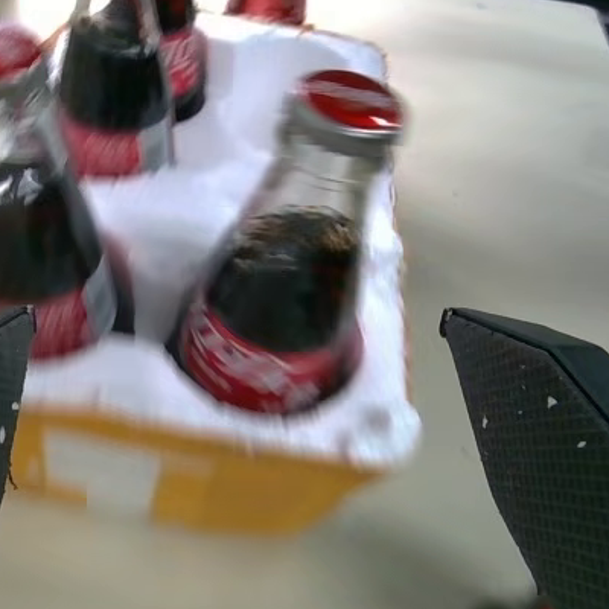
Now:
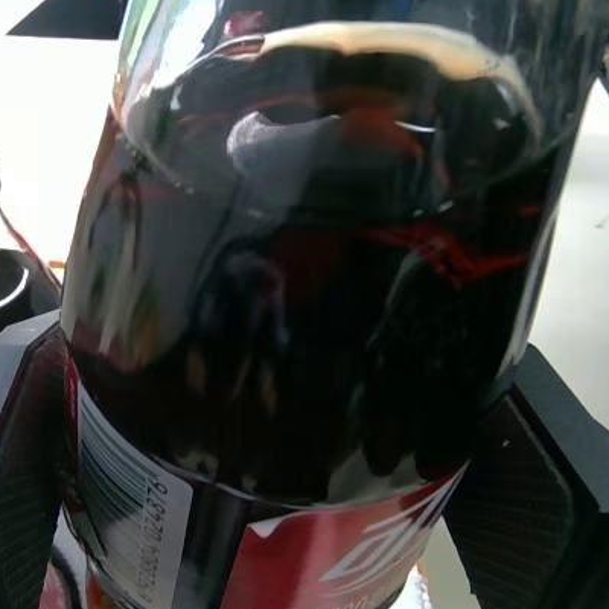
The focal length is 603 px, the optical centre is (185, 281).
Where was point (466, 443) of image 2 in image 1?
on the gripper
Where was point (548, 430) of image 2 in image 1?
on the gripper
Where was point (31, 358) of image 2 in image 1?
on the gripper
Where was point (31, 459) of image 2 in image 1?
on the gripper
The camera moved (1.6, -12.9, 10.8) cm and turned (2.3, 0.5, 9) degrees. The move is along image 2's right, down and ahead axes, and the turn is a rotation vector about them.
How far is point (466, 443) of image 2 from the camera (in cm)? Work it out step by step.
In image 1: it moves with the camera, so can't triangulate
Depth ≈ 6.5 cm
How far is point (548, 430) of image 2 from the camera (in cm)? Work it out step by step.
In image 1: it moves with the camera, so can't triangulate
Depth ≈ 6.5 cm
